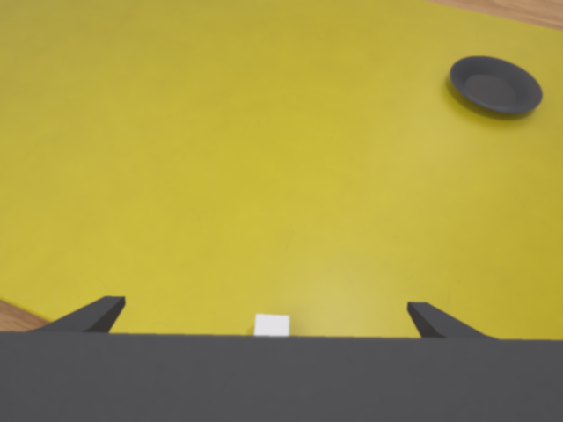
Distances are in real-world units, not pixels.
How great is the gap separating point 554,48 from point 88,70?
33.82 inches

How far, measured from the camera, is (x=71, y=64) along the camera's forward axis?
0.585 meters

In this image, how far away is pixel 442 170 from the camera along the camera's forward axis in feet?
1.609

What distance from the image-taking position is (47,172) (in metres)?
0.459

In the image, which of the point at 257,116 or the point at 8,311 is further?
the point at 8,311

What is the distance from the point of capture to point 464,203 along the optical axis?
46.0 cm

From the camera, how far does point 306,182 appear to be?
1.536 feet

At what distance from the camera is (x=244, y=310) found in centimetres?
37.0

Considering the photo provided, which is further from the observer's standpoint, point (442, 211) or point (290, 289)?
point (442, 211)

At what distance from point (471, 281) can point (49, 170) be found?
54.6 centimetres

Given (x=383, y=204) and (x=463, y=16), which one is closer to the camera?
(x=383, y=204)

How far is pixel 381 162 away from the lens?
49.4cm

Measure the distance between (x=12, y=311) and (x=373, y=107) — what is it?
3.706ft

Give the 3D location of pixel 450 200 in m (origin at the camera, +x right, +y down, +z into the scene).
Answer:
(0.225, -0.013, 0.461)

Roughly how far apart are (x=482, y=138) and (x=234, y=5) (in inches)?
21.23

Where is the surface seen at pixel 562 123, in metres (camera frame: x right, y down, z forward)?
(0.449, -0.140, 0.555)

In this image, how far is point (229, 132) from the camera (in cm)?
51.4
